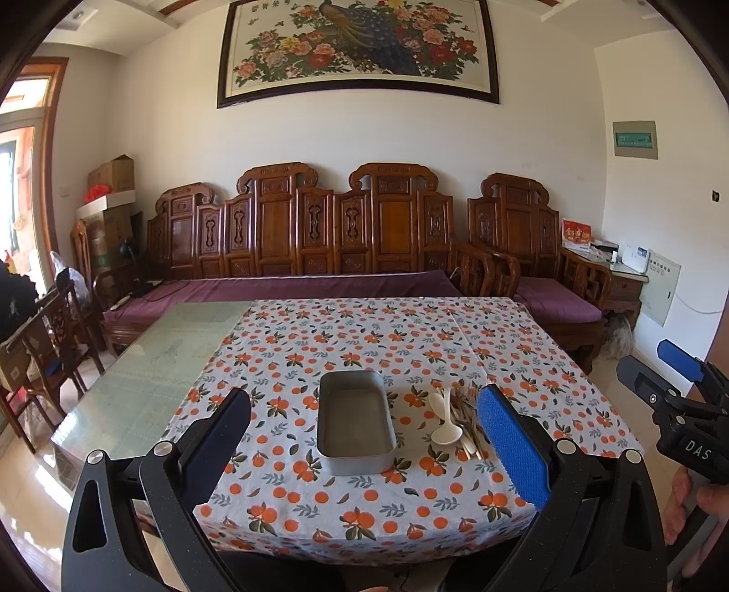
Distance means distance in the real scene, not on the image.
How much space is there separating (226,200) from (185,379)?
1405mm

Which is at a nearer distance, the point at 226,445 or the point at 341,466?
the point at 226,445

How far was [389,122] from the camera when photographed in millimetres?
1392

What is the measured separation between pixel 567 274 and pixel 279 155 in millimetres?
1970

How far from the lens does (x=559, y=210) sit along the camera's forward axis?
1538 millimetres

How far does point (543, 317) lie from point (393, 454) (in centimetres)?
106.5

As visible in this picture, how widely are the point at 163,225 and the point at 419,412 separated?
2019 mm

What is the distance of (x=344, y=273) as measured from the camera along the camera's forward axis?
5.331ft

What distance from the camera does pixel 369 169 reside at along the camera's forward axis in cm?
147.7

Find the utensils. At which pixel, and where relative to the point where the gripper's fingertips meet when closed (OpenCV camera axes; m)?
(456, 424), offset (0.172, 0.179, 0.343)

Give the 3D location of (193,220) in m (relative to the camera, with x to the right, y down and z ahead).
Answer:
(-1.134, -0.595, 1.550)

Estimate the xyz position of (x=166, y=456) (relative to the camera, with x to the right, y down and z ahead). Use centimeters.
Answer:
(-5.9, 4.4, 6.0)

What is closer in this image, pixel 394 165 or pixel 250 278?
pixel 394 165

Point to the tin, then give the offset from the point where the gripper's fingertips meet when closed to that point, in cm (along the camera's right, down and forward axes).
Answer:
(356,421), offset (-1.5, 17.3, 36.2)

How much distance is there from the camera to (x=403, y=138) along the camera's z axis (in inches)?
56.38

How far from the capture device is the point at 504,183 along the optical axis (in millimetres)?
1474

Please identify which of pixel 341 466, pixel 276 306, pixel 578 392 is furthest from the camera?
pixel 276 306

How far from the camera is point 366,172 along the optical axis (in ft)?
4.863

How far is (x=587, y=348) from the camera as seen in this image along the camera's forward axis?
118.8cm
